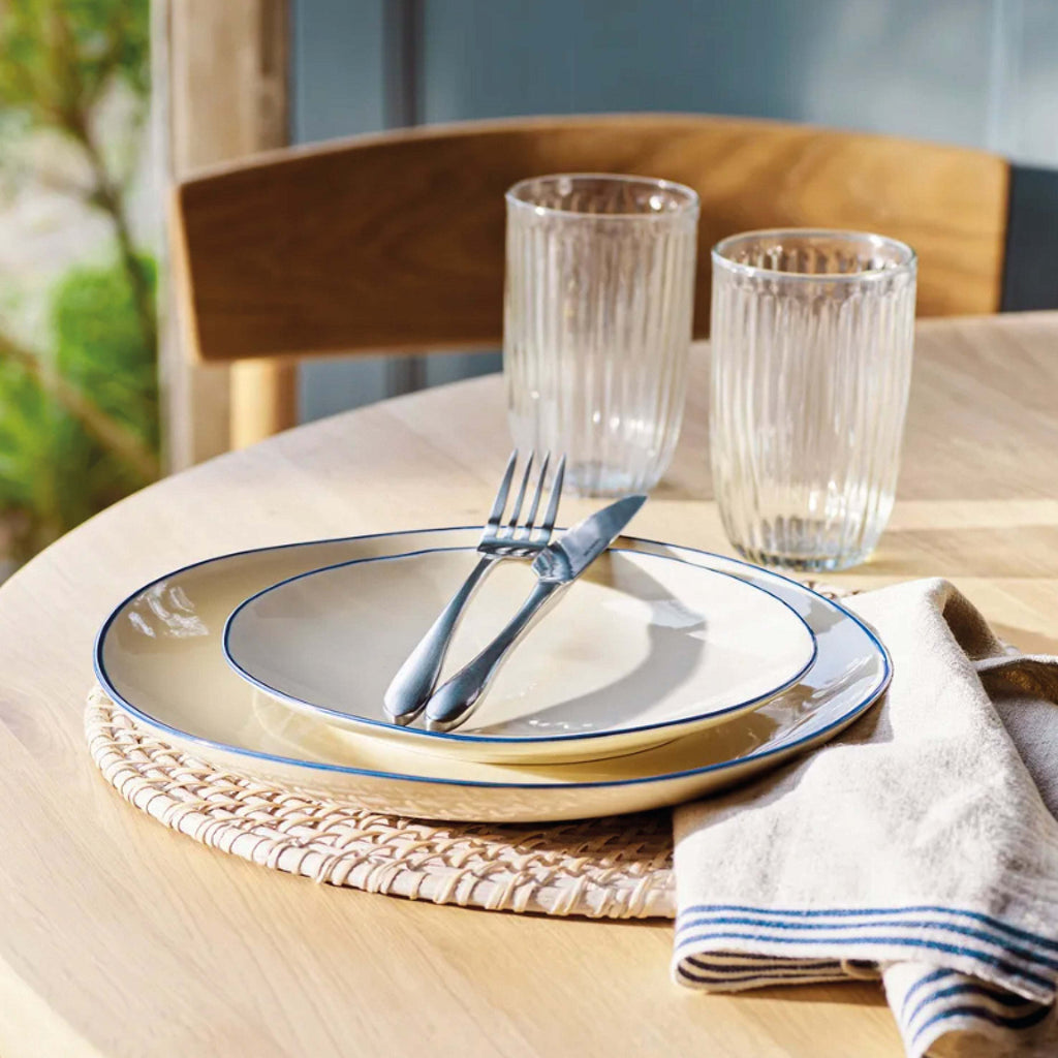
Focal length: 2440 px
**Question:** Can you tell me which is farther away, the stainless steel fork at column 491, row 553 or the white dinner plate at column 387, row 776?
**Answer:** stainless steel fork

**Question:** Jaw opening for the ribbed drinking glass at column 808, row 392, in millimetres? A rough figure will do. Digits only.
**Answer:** 78

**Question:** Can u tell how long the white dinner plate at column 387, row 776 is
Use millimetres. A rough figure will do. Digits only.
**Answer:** 251

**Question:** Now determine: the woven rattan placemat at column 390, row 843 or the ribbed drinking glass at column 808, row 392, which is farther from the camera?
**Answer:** ribbed drinking glass

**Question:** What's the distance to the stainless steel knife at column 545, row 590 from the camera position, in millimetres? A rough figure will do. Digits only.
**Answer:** 865

